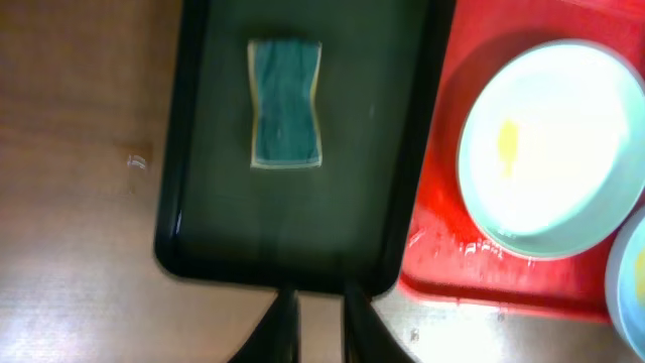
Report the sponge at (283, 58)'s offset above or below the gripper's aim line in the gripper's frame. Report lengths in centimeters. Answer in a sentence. Shift 4.8 cm up.
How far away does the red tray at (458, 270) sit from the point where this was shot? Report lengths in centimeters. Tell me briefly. 31.1 cm.
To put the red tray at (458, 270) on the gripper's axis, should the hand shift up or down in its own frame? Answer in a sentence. Move the gripper down.
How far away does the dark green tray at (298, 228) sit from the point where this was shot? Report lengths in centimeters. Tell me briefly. 28.3 cm.
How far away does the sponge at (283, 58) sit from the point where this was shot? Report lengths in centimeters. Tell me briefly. 23.7 cm.
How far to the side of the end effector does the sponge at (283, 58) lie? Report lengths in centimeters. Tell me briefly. Just about 2.8 cm left.
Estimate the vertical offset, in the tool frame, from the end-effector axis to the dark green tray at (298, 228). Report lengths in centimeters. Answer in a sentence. Move 8.8 cm down.
